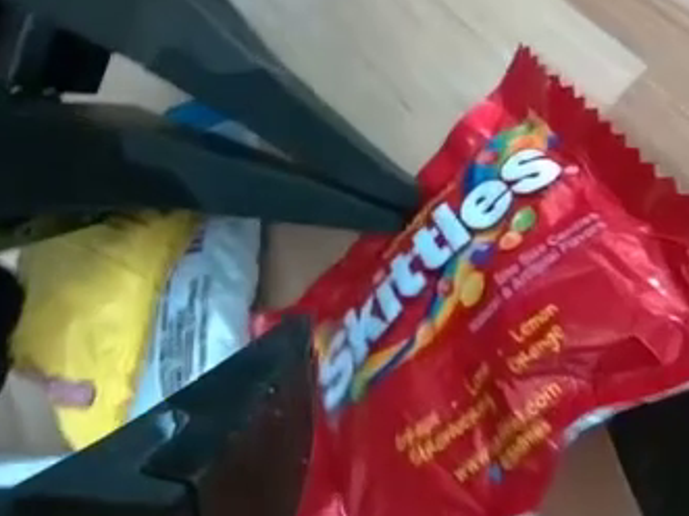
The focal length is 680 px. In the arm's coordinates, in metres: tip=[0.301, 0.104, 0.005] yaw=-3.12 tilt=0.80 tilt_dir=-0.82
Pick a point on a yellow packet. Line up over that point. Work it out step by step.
Yellow packet: pixel (105, 313)
Going straight down, the gripper lands at: (477, 350)
Gap right in the image ≈ -0.074 m
Gap up in the image ≈ 0.008 m
Image right, in the arm's axes = (cos(yaw), sin(yaw)) = (cos(-3.12), sin(-3.12)) = (-1.000, -0.022)
Image up, in the arm's axes = (-sin(yaw), cos(yaw)) = (0.022, -1.000)
Move = gap right × image right + gap up × image up = -0.074 × (-1.000, -0.022) + 0.008 × (0.022, -1.000) = (0.074, -0.006) m
New position = tip + move = (0.301, 0.104) + (0.074, -0.006) = (0.375, 0.098) m
Length of the move = √(0.074² + (-0.006)²) = 0.074 m
Already lined up (within 0.02 m)? 0.074 ≥ 0.02, so no
